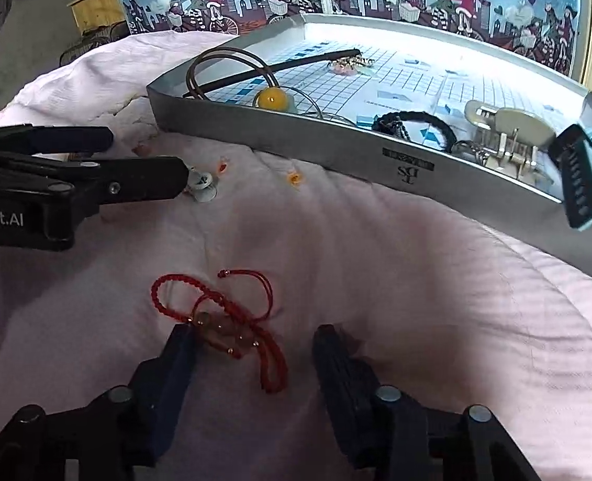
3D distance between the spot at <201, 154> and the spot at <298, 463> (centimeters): 17.1
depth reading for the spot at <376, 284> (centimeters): 11.7
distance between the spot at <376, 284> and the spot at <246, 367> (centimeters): 5.6
